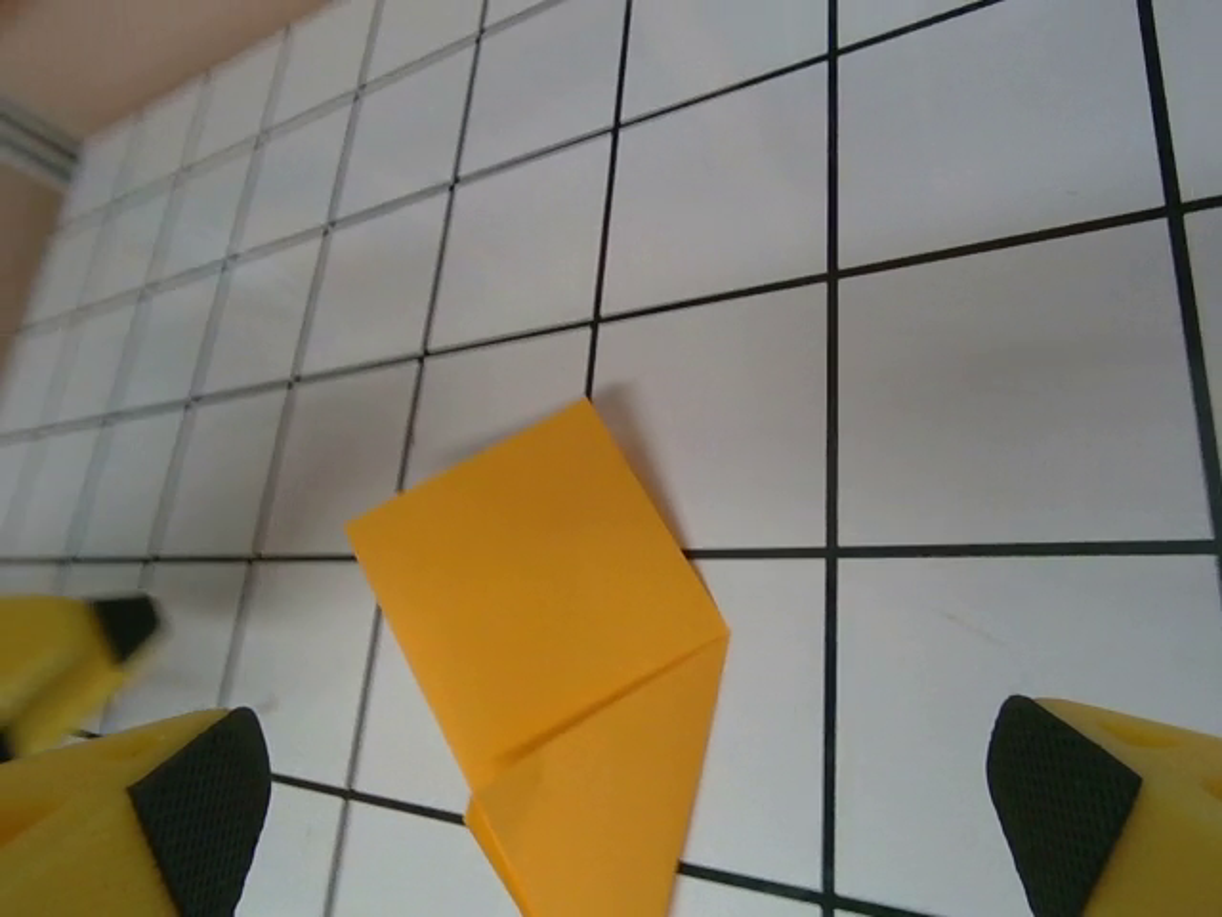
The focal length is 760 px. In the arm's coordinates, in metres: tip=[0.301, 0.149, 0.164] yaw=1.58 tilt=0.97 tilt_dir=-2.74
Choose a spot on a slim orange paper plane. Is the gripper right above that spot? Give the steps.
Slim orange paper plane: at (562, 635)
Going straight down, the gripper lands at: (887, 763)
Gap right in the image: about -0.099 m
Gap up in the image: about 0.044 m
Image right, in the arm's axes = (cos(yaw), sin(yaw)) = (cos(1.58), sin(1.58)) = (-0.009, 1.000)
Image up, in the arm's axes = (-sin(yaw), cos(yaw)) = (-1.000, -0.009)
Move = gap right * image right + gap up * image up = -0.099 * (-0.009, 1.000) + 0.044 * (-1.000, -0.009) = (-0.043, -0.099) m
Target = tip + move = (0.301, 0.149) + (-0.043, -0.099) = (0.258, 0.050) m
Distance to move = sqrt((-0.043)^2 + (-0.099)^2) = 0.108 m
Lined up (within 0.02 m)? 0.108 >= 0.02, so no
